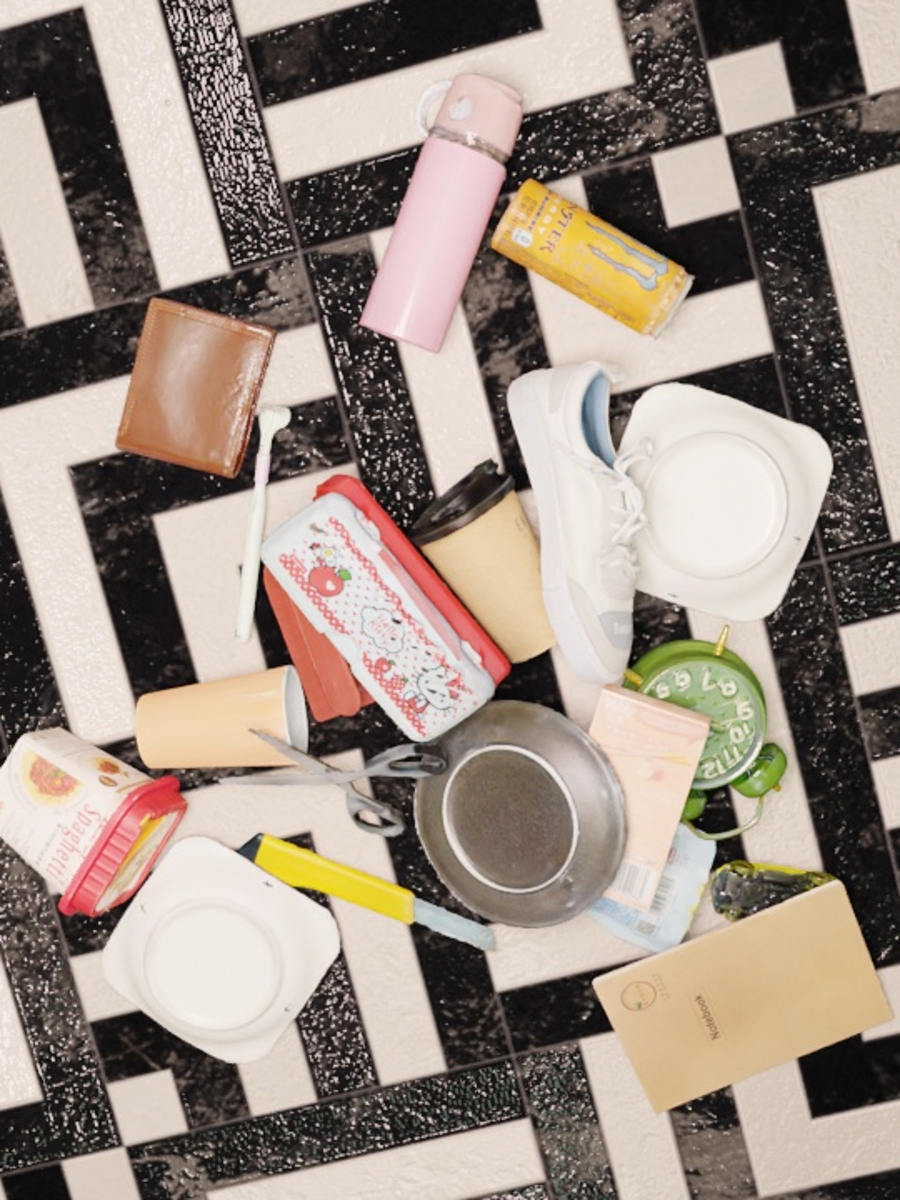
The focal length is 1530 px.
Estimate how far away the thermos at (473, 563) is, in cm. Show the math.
Opposite edges: (436, 498), (554, 645)
Real span across the line of sight ≈ 14.4 cm
Span in the image = sqrt((554 - 436)^2 + (645 - 498)^2) = 189 px
Depth = focal length * real span / span in the image = 1530 * 14.4 / 189 = 116.6 cm
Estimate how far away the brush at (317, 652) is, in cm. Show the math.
Opposite edges: (264, 568), (363, 708)
Real span across the line of sight ≈ 13.2 cm
Span in the image = sqrt((363 - 264)^2 + (708 - 568)^2) = 171 px
Depth = focal length * real span / span in the image = 1530 * 13.2 / 171 = 118.1 cm
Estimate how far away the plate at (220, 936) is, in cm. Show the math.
Opposite edges: (135, 896), (303, 1008)
Real span across the line of sight ≈ 16.2 cm
Span in the image = sqrt((303 - 135)^2 + (1008 - 896)^2) = 202 px
Depth = focal length * real span / span in the image = 1530 * 16.2 / 202 = 122.7 cm
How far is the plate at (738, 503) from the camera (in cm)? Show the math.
Opposite edges: (747, 403), (673, 603)
Real span across the line of sight ≈ 16.3 cm
Span in the image = sqrt((747 - 673)^2 + (603 - 403)^2) = 213 px
Depth = focal length * real span / span in the image = 1530 * 16.3 / 213 = 117.1 cm
